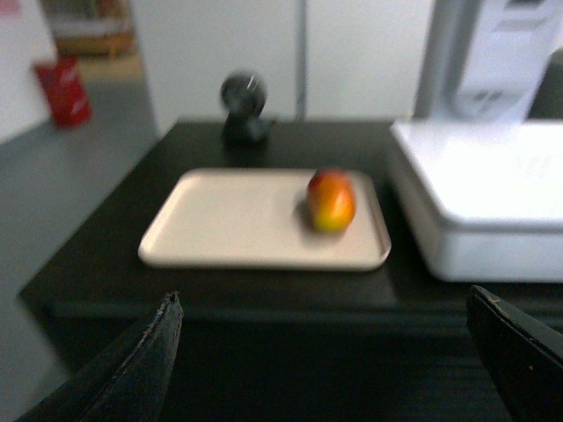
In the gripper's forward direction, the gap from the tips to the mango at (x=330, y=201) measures 31.2 centimeters.
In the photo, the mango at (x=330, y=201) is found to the right of the gripper.
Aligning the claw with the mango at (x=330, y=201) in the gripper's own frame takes 4.3 centimeters right and 13.4 centimeters down.
